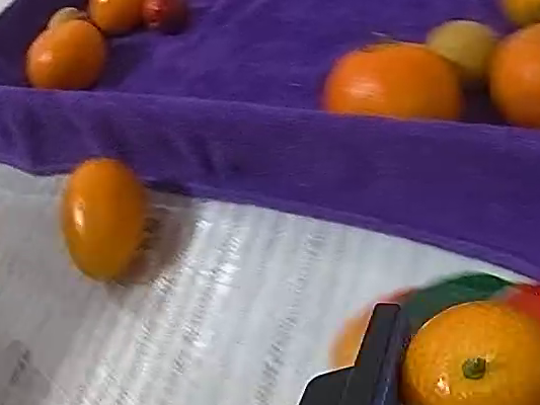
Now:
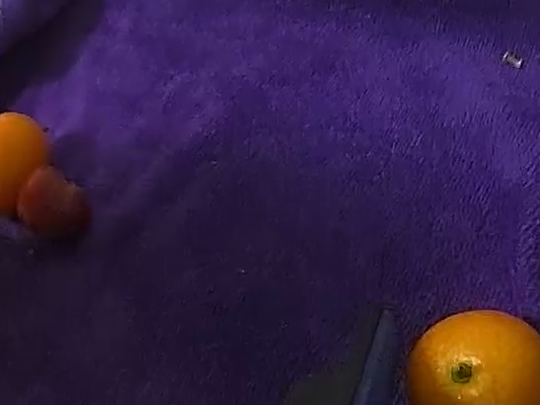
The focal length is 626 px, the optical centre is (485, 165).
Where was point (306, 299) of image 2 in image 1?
[337, 21]
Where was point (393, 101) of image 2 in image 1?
out of view
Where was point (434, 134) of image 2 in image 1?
out of view
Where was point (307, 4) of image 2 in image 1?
out of view
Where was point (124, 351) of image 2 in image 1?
[221, 65]
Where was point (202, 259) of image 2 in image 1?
[270, 19]
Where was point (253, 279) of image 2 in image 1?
[304, 20]
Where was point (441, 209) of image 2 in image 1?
out of view
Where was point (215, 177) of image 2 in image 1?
out of view
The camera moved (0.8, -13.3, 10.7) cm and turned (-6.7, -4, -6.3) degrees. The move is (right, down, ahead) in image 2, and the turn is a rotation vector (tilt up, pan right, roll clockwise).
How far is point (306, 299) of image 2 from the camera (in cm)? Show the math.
Match in image 1: (337, 21)
Lens distortion: too large to triangulate
Depth by eye ≈ 15.1 cm
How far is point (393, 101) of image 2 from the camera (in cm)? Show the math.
Match in image 1: out of view, so can't triangulate
Depth by eye ≈ 18.8 cm
